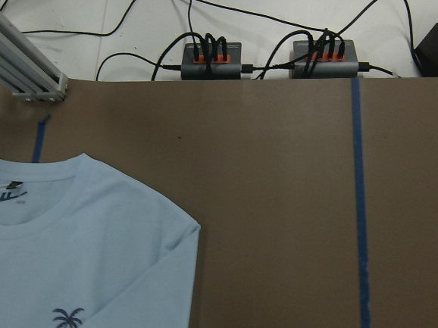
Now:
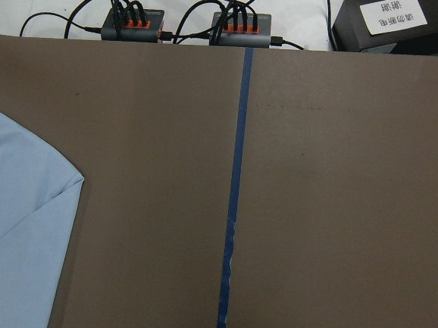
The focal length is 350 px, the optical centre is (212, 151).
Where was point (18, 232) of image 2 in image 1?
[138, 289]
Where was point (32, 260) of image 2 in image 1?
[157, 318]
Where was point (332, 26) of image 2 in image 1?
[415, 47]
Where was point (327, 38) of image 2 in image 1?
[411, 59]
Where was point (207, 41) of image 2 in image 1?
[290, 71]
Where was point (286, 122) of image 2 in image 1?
[406, 154]
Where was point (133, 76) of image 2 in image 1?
[236, 116]
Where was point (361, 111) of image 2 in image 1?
out of view
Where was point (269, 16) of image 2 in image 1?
[351, 41]
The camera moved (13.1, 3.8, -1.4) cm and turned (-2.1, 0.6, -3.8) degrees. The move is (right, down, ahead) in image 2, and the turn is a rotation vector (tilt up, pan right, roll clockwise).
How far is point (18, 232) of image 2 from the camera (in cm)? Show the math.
Match in image 1: (138, 289)
Lens distortion: small
Corrected for the turn = (138, 289) rotated by (2.1, -0.6, 3.8) degrees = (127, 269)
Disparity in x = 127 - 18 = 109 px
Pixels from centre = 127 - 212 = -85 px
Depth = (focal length * move right - pixels from centre * move ahead) / disparity = (350 * 13.1 - (-85) * (-1.4)) / 109 = (4585 - 119) / 109 = 4466 / 109 = 41.0 cm
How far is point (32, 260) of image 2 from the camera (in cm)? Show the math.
Match in image 1: (157, 318)
Lens distortion: small
Corrected for the turn = (157, 318) rotated by (2.1, -0.6, 3.8) degrees = (144, 299)
Disparity in x = 144 - 32 = 112 px
Pixels from centre = 144 - 212 = -68 px
Depth = (focal length * move right - pixels from centre * move ahead) / disparity = (350 * 13.1 - (-68) * (-1.4)) / 112 = (4585 - 95.2) / 112 = 4489.8 / 112 = 40.1 cm
